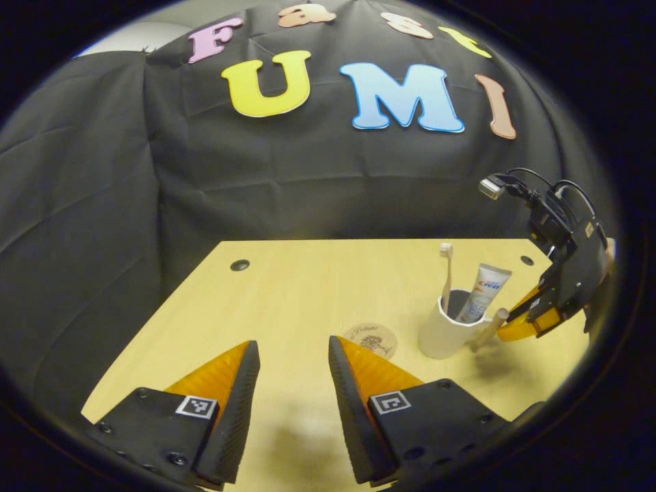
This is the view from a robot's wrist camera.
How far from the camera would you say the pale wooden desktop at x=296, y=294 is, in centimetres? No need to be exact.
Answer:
45 centimetres
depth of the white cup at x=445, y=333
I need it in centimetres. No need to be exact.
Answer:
25 centimetres
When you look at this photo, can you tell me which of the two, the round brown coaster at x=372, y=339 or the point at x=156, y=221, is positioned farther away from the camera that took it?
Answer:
the point at x=156, y=221
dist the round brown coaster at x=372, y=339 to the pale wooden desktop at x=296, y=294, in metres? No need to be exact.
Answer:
0.20 metres
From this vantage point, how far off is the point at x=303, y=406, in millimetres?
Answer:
219 millimetres
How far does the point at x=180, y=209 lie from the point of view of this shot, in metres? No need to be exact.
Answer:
0.74 metres
